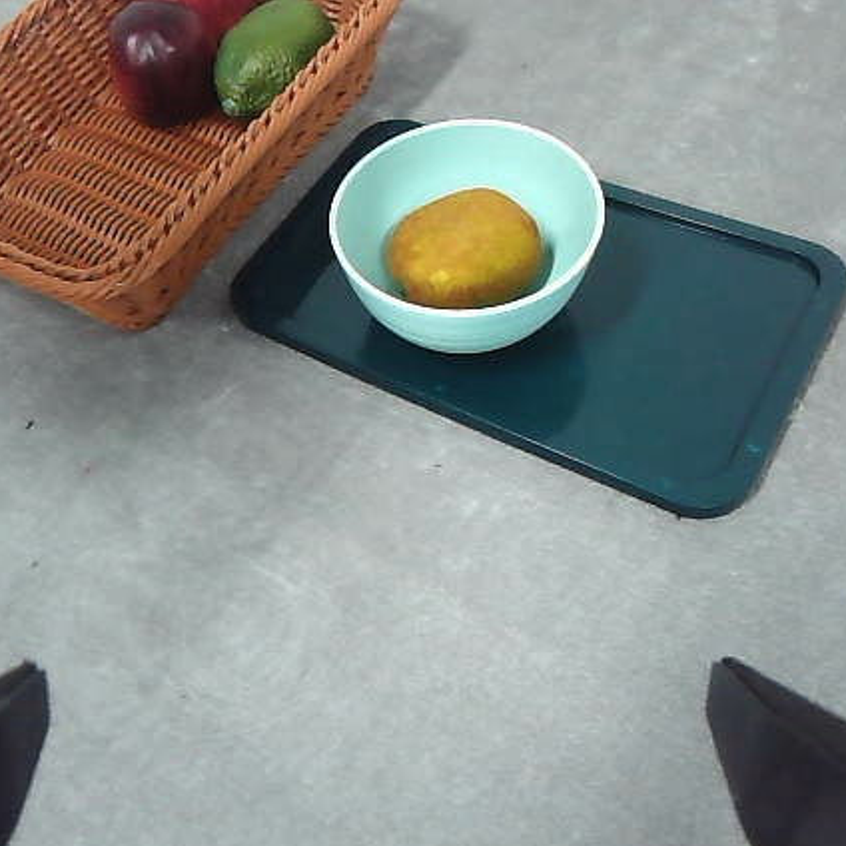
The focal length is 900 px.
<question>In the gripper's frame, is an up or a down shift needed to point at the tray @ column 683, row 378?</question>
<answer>down</answer>
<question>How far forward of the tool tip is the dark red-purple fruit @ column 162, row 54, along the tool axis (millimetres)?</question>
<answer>approx. 420 mm</answer>
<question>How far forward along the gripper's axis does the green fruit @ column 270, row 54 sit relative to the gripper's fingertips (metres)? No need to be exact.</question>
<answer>approx. 0.42 m</answer>
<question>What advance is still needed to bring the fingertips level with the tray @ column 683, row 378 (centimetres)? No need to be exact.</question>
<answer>approx. 29 cm</answer>
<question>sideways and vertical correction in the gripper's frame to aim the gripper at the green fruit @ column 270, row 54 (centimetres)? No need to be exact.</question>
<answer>left by 6 cm, up by 11 cm</answer>
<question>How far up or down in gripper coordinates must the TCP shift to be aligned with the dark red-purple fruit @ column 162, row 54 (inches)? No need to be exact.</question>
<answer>up by 4 in</answer>
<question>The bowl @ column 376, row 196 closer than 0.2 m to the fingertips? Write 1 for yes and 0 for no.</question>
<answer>0</answer>
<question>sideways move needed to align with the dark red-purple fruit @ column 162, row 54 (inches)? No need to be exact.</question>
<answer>left by 4 in</answer>
